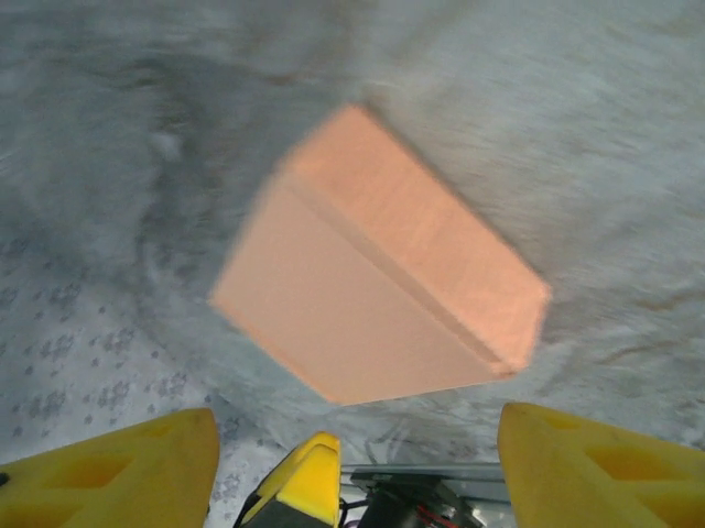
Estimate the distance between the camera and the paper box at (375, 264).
Around 137 mm.
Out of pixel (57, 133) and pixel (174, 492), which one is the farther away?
Pixel (57, 133).
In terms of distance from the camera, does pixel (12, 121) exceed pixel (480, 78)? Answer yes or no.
Yes.
